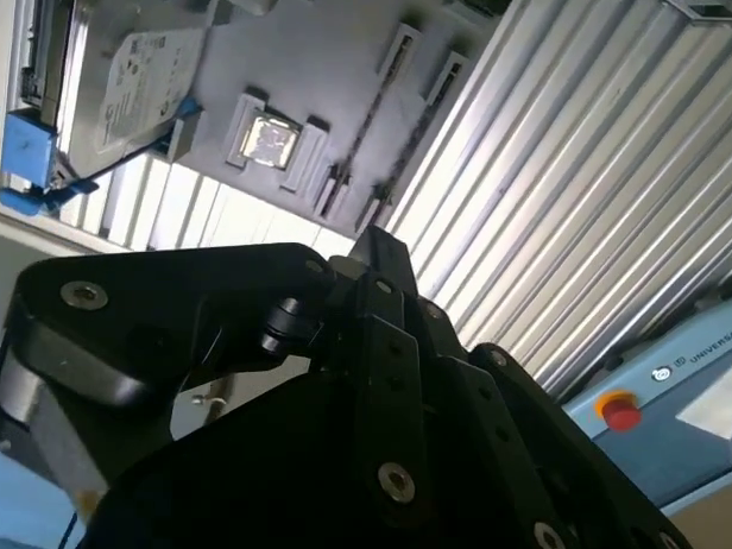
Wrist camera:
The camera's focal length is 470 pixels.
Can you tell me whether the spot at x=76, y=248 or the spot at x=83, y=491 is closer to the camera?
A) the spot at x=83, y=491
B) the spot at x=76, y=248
A)

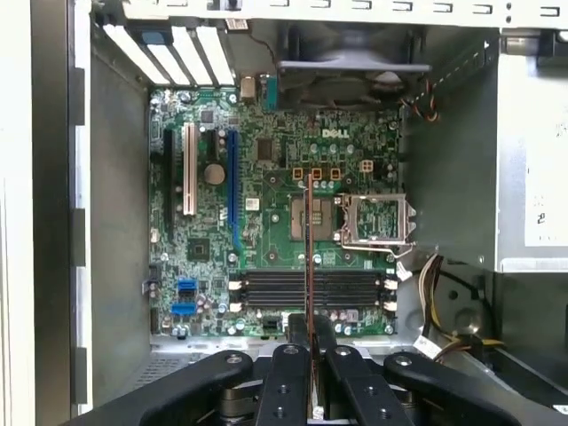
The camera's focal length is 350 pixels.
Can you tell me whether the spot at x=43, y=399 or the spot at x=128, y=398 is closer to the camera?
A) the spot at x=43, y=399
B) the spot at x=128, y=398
B)

